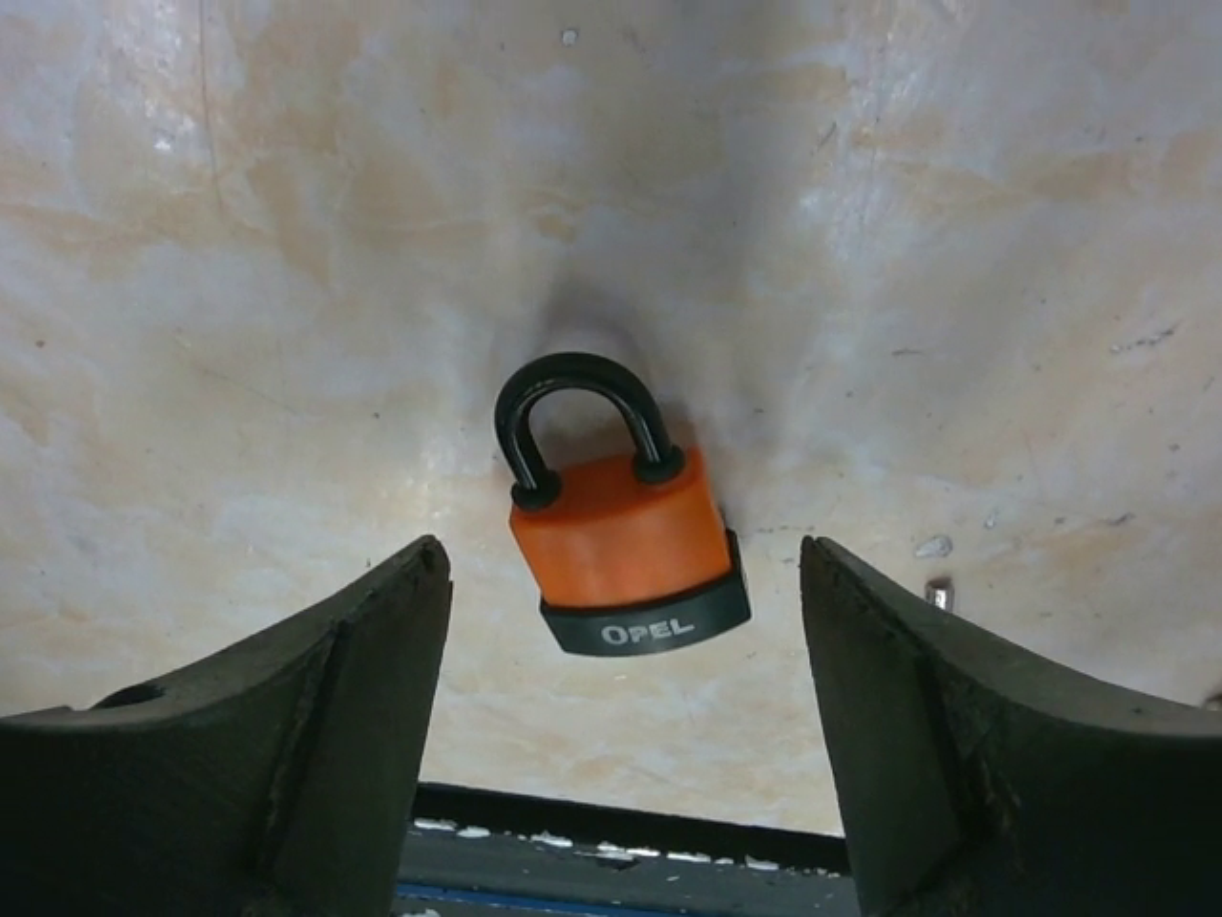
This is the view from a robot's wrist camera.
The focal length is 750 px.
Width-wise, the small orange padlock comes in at 0.041 m.
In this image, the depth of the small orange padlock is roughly 0.150 m.
